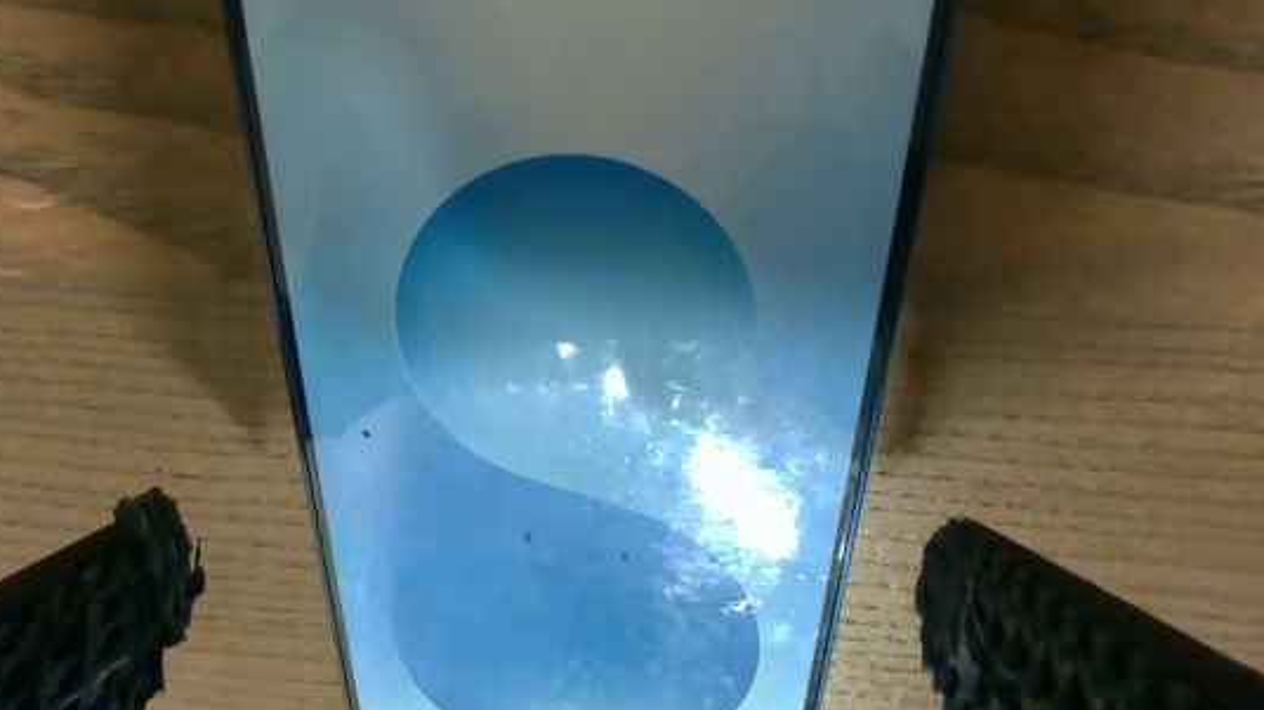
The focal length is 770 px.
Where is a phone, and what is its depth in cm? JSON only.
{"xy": [588, 71], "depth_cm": 8.0}
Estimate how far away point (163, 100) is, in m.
0.094
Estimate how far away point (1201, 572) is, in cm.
11.0
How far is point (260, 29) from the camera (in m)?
0.081
